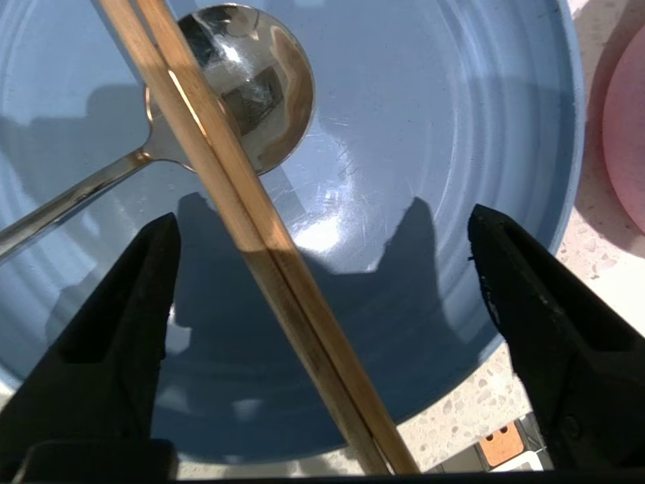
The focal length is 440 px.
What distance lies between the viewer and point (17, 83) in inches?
5.19

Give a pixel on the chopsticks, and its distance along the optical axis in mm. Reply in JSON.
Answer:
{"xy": [241, 222], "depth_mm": 121}

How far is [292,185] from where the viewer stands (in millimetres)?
152

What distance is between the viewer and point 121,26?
0.388 feet

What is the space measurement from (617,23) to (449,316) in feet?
0.424

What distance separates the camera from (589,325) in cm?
8.7

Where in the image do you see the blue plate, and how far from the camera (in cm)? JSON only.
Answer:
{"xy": [436, 135], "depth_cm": 15.5}

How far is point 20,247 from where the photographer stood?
0.130 meters

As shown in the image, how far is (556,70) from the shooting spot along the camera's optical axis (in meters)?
0.140

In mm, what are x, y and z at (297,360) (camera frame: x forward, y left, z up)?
(149, 9, -41)

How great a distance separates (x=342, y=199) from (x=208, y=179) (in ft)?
0.172

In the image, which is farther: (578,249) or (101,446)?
(578,249)

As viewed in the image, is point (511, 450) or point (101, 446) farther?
point (511, 450)

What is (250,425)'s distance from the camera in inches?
5.30

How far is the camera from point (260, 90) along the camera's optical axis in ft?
0.448

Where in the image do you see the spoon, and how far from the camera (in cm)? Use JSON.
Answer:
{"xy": [261, 81], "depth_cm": 13.7}

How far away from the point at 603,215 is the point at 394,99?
0.095 metres

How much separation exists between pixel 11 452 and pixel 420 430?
14.0 centimetres

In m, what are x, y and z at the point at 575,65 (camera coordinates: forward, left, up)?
(0.137, -0.077, 0.054)
